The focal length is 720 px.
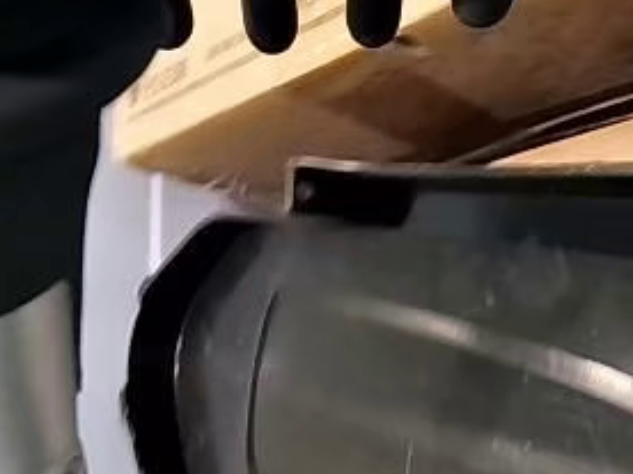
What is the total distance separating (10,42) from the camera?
56 millimetres

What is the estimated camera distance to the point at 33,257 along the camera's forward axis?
68mm

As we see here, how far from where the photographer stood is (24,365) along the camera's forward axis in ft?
0.245

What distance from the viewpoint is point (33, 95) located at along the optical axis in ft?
0.193

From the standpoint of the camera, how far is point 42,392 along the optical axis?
78mm

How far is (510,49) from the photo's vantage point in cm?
28.7

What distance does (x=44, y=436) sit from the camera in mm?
82
